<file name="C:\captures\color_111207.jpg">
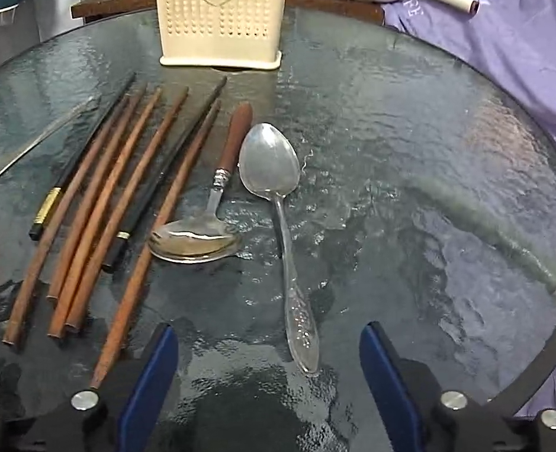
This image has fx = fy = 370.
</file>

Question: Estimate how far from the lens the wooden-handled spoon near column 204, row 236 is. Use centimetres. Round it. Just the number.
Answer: 17

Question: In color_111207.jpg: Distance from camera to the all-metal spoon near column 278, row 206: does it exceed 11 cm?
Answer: Yes.

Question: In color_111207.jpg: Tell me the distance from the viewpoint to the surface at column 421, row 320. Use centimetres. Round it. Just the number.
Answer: 17

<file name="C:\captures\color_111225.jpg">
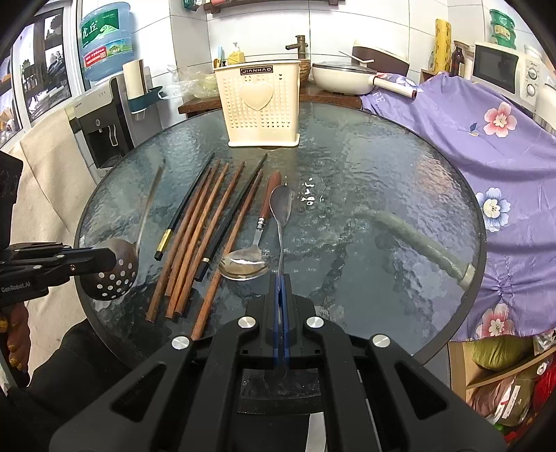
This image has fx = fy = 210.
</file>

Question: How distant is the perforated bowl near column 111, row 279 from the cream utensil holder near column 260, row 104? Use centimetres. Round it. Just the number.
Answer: 33

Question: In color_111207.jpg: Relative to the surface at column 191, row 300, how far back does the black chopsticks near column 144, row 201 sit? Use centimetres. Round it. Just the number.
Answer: 4

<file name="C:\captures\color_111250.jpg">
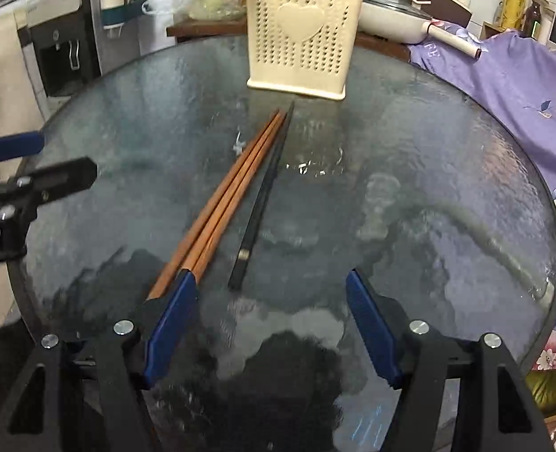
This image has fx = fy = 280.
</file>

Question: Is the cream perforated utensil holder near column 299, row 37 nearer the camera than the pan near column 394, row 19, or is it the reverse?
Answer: cream perforated utensil holder

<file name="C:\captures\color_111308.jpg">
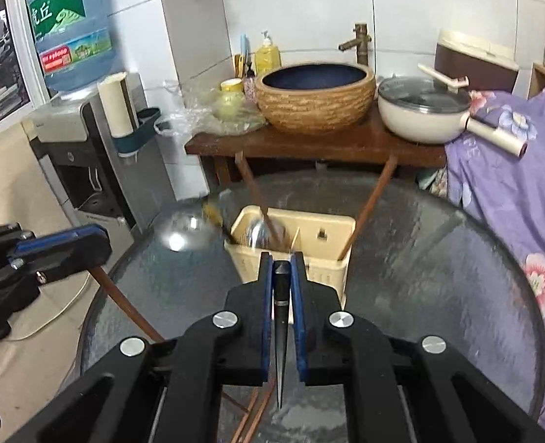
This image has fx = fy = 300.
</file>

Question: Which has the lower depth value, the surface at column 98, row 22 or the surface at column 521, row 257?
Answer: surface at column 521, row 257

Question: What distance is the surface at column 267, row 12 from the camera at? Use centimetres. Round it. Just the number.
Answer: 97

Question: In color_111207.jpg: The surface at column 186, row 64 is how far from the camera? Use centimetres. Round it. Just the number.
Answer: 37

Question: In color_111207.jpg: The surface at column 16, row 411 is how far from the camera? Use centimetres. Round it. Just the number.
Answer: 11

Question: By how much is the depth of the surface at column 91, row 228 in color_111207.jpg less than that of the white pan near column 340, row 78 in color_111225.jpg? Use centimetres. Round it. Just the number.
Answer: 48

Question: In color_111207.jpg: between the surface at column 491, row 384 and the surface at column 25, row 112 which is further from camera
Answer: surface at column 25, row 112

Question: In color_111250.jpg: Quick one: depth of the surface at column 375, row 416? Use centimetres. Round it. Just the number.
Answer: 12

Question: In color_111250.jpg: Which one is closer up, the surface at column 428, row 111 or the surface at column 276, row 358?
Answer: surface at column 276, row 358

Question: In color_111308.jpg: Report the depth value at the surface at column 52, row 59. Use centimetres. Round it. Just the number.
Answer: 62

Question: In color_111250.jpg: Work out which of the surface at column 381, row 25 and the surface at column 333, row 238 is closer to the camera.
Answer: surface at column 333, row 238

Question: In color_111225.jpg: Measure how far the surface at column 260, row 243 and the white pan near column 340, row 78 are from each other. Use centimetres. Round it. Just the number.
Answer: 79

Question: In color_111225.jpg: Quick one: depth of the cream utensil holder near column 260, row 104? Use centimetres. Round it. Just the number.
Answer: 32

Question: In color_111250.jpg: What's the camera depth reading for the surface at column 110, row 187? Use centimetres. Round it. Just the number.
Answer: 21

